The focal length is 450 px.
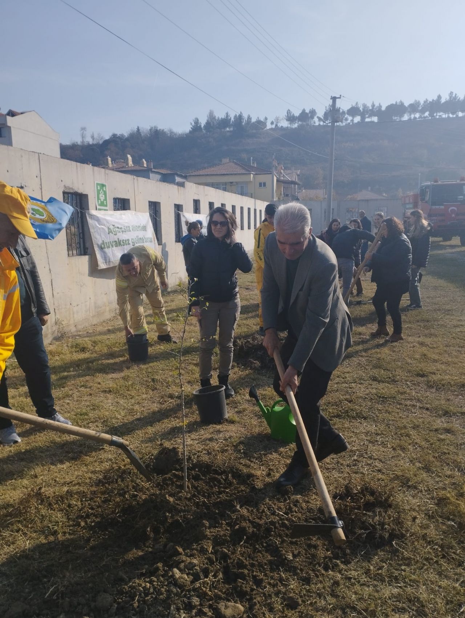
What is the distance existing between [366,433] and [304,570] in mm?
1841

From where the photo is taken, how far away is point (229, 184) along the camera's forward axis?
49.9 m

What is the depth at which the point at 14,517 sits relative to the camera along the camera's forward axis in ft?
9.47

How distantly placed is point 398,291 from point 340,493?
4.44m

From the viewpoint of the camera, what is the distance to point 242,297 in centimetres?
1116

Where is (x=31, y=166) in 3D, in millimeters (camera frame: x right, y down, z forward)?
(-3042, -2153, 6832)

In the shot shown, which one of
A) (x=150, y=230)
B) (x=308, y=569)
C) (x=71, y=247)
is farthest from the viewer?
(x=150, y=230)

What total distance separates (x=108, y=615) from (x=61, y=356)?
481cm

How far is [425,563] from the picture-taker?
94.4 inches

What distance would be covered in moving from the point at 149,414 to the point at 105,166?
1299 inches

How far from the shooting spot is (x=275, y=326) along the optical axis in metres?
3.17

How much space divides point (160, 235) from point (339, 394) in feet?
28.0

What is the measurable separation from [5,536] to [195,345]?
434 centimetres

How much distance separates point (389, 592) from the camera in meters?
2.23

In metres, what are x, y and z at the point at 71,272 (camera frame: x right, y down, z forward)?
(-2.81, -0.63, 7.86)

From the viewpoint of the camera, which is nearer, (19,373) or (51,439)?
(51,439)

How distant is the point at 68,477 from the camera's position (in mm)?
3355

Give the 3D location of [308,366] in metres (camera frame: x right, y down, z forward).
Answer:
(0.50, 0.38, 2.98)

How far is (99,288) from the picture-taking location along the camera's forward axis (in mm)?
8867

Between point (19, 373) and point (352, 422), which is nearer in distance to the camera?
point (352, 422)

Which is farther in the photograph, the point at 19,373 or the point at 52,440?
the point at 19,373

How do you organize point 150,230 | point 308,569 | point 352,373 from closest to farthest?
1. point 308,569
2. point 352,373
3. point 150,230

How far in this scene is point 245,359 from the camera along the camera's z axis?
239 inches
